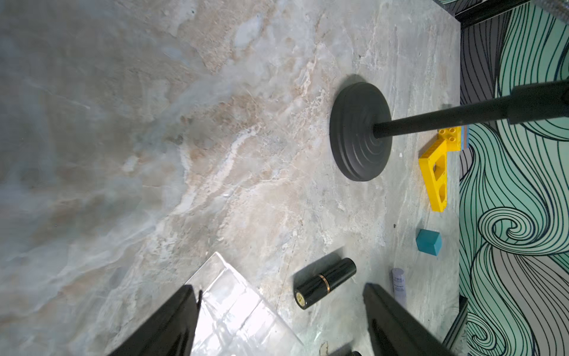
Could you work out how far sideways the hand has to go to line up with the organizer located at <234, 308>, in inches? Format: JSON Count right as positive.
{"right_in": -1.5}
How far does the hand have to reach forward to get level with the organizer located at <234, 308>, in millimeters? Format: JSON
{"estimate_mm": 41}
